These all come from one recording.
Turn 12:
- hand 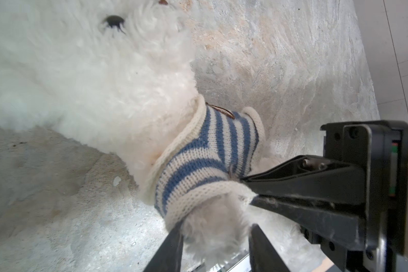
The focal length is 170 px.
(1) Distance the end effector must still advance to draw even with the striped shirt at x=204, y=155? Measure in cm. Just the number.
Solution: 3.5
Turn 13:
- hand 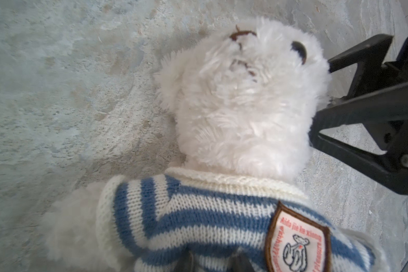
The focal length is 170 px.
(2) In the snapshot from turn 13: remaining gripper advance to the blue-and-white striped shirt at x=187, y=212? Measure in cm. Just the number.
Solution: 1.0
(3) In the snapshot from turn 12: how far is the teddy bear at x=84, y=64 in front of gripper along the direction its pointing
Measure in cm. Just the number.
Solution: 4.3
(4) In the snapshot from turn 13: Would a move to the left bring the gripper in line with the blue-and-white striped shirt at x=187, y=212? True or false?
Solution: true
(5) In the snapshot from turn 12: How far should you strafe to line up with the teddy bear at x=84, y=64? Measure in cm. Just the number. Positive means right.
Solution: -7.2
